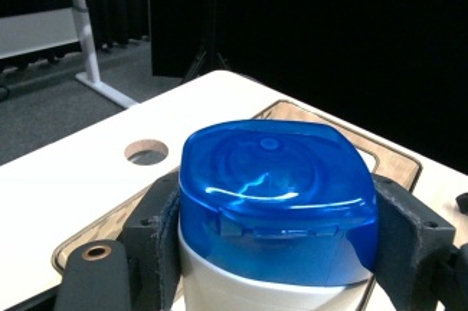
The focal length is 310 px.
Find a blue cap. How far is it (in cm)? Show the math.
Location: (280, 216)
Endpoints: (182, 203), (375, 203)
Span in the image = 375 - 182 = 193 px
Actual span ≈ 4.6 cm
Distance from the camera = focal length × actual span / span in the image = 310 × 4.6 / 193 = 7.4 cm
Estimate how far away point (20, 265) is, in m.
0.24
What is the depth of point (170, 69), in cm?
160.0
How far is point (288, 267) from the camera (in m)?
0.07
